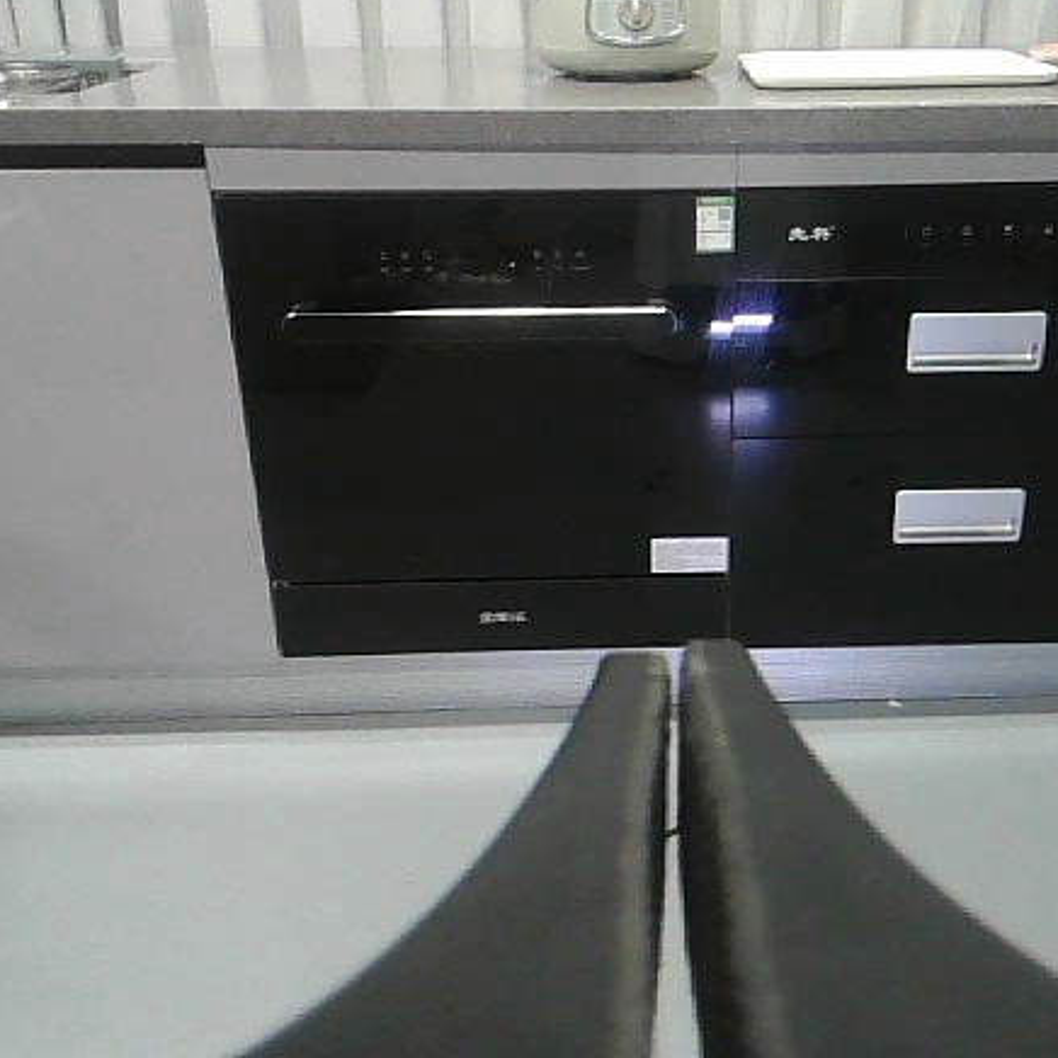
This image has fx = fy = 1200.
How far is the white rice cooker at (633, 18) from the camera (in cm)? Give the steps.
Actual span ≈ 23.1 cm
Edge pixels: (535, 18), (719, 18)
Apparent span = 719 − 535 = 184 px
Distance = focal length × actual span ÷ apparent span = 1200 × 23.1 ÷ 184 = 150.7 cm
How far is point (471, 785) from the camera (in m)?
1.520
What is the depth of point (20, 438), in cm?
144.1
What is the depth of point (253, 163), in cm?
132.3
